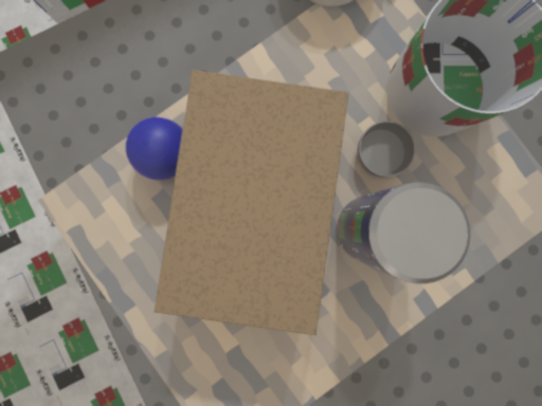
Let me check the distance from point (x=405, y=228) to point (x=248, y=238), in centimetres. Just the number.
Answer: 11.1
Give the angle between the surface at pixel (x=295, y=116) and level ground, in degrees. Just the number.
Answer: 0
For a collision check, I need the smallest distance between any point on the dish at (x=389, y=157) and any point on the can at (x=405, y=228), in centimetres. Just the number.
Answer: 1.6
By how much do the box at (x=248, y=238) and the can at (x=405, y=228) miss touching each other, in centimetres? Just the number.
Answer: 1.9
